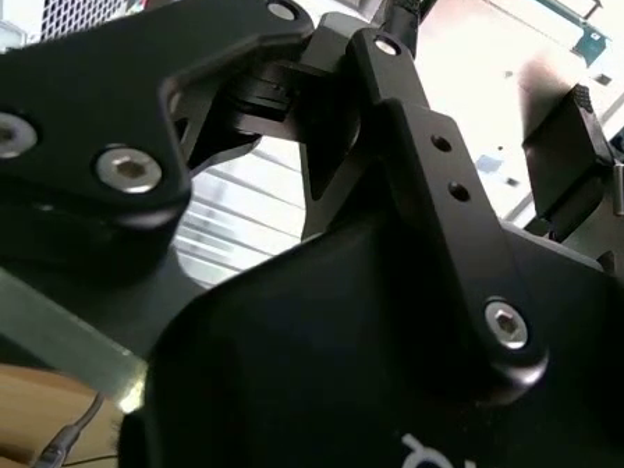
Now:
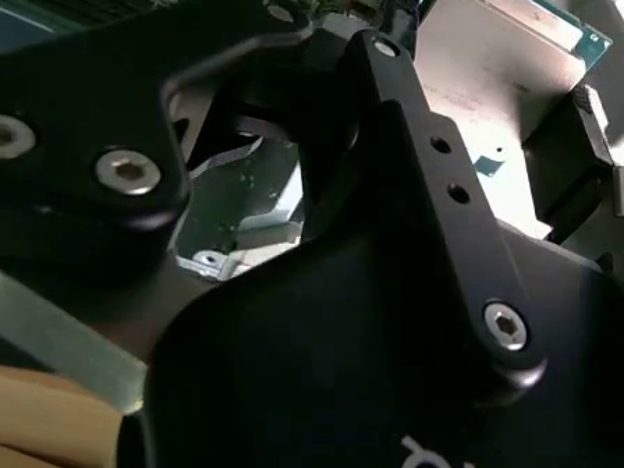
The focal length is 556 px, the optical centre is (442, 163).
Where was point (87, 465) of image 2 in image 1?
[20, 451]
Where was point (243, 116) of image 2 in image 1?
on the gripper
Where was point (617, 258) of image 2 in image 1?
on the gripper
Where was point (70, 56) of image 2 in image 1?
on the gripper
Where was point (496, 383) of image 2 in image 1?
on the gripper
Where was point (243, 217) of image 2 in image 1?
out of view
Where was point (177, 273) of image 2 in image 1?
on the gripper
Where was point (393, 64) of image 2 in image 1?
on the gripper
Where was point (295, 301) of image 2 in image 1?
on the gripper
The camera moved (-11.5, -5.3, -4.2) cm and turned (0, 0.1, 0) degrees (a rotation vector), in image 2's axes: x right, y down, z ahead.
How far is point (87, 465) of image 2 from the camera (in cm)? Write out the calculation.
In image 1: (20, 451)
Lens distortion: too large to triangulate
Estimated depth ≈ 114.2 cm
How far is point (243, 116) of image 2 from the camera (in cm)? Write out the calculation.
In image 1: it moves with the camera, so can't triangulate
Estimated depth ≈ 10.4 cm
